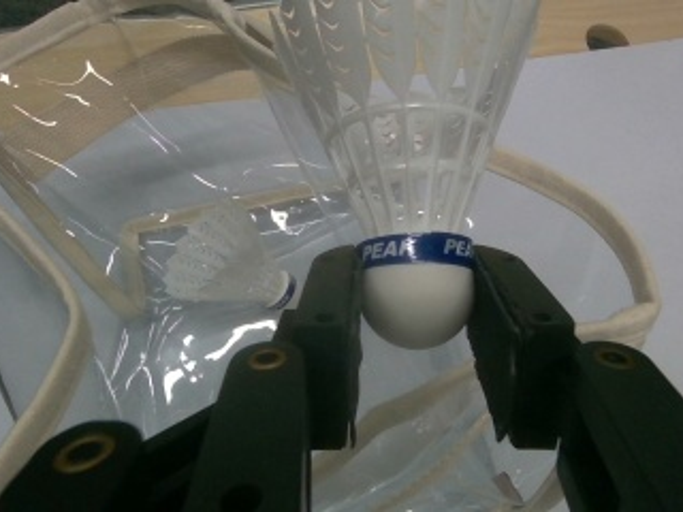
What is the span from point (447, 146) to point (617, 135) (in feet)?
1.248

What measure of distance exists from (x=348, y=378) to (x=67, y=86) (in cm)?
25.0

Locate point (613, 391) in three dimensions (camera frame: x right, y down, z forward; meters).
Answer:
(0.037, 0.019, 0.061)

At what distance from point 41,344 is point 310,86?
0.280m

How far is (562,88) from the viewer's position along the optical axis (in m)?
0.399

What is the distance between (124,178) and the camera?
326 mm

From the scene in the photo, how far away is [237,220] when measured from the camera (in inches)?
10.39

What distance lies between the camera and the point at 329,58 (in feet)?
0.309

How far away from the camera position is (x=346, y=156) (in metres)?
0.101

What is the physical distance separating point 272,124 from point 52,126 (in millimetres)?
147

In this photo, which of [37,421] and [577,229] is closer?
[37,421]

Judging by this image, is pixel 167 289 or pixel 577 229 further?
pixel 577 229

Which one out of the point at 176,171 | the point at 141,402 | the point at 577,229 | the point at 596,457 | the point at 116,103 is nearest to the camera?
the point at 596,457

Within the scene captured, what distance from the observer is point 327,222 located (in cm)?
33.5

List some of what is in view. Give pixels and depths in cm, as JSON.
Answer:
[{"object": "white shuttlecock", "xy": [417, 158], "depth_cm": 9.6}]

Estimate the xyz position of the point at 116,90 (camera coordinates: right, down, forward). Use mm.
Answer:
(-122, -90, 258)

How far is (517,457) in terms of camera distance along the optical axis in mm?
302

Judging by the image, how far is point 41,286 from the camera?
304 mm
